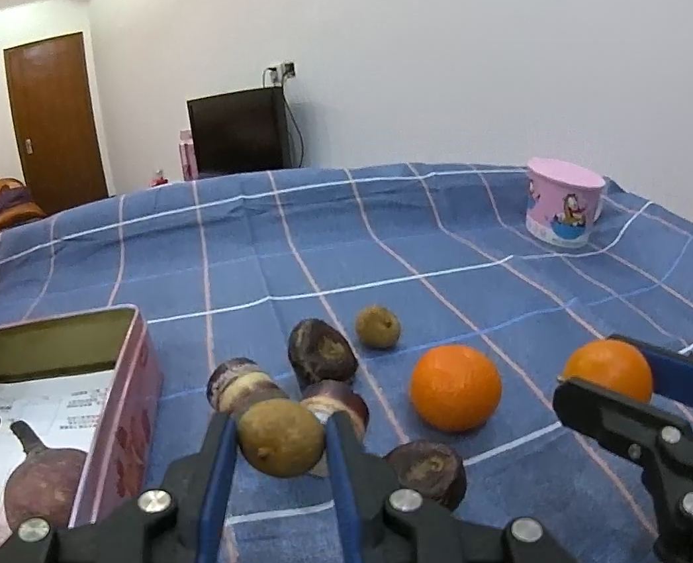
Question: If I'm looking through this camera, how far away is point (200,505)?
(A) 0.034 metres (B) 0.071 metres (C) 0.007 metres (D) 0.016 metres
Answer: B

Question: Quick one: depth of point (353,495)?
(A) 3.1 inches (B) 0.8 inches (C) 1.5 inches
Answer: A

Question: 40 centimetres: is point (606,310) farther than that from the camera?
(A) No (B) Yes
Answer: A

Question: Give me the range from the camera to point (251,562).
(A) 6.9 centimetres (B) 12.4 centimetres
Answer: B

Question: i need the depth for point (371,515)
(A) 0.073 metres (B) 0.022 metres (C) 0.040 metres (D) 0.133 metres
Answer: A

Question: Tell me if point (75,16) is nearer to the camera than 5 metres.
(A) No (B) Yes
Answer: B

